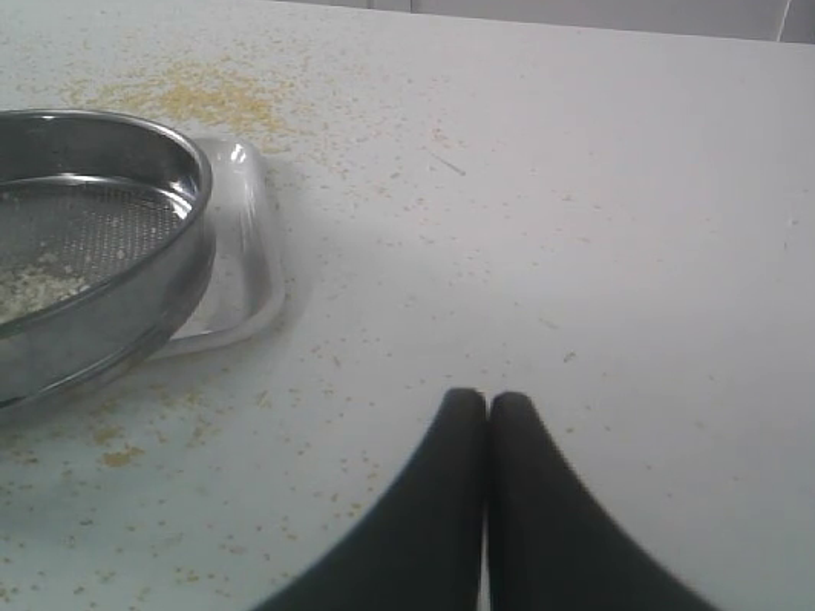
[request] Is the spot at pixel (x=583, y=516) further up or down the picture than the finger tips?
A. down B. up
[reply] A. down
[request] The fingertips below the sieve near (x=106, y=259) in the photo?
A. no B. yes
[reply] B. yes
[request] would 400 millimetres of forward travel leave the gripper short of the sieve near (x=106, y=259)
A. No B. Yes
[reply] A. No
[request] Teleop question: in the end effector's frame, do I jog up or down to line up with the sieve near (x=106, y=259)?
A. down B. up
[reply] A. down
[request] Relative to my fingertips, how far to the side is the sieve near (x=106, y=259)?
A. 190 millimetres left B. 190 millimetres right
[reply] A. 190 millimetres left
